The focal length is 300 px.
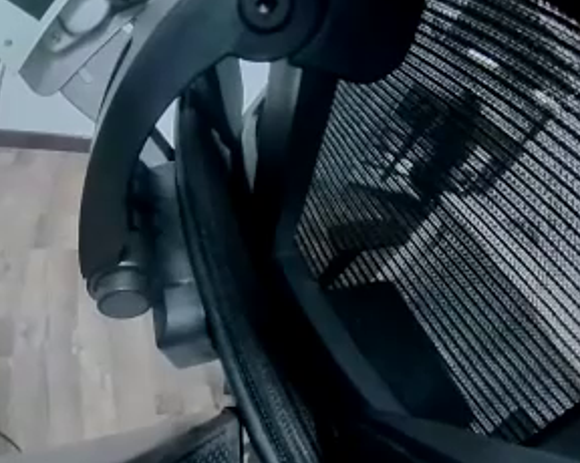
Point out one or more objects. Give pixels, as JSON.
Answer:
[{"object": "mesh", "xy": [548, 226]}]

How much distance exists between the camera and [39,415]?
0.589 m

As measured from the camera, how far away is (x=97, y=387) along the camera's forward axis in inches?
28.40

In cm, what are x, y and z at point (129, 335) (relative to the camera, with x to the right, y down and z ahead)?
(-52.1, 33.1, 88.3)

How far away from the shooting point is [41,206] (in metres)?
1.070

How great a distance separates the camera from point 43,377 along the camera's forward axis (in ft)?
2.175

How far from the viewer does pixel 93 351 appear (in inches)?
31.10

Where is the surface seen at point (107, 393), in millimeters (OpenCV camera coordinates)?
(-525, 459, 723)

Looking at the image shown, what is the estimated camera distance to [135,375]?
801mm

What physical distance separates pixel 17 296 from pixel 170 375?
22.86 inches

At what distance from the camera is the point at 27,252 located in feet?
2.964

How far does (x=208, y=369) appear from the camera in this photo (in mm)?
921
